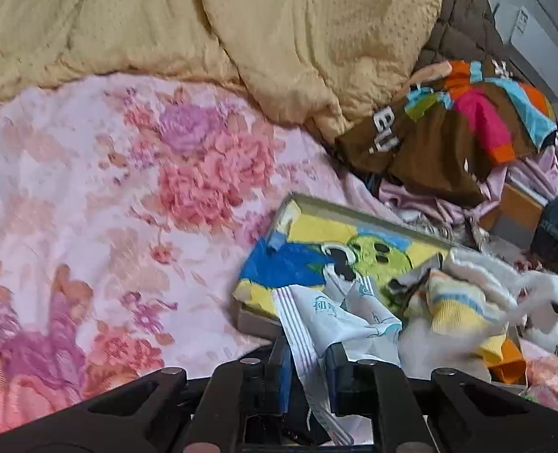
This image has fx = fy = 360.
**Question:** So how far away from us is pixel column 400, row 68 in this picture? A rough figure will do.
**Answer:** 77 centimetres

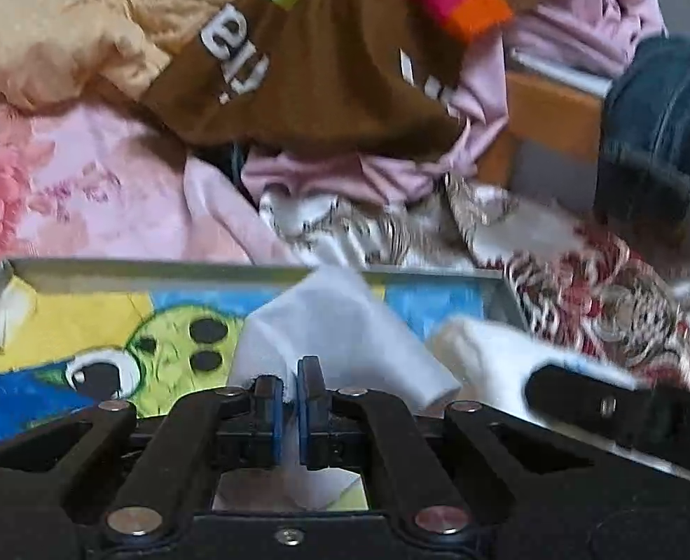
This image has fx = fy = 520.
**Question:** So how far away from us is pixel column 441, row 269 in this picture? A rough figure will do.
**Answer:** 34 centimetres

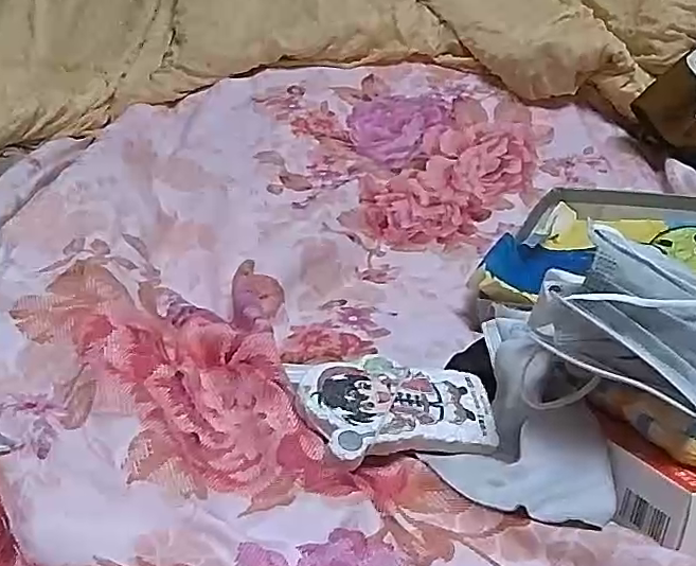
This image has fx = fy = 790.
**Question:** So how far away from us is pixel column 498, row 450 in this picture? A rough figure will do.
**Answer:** 37 centimetres

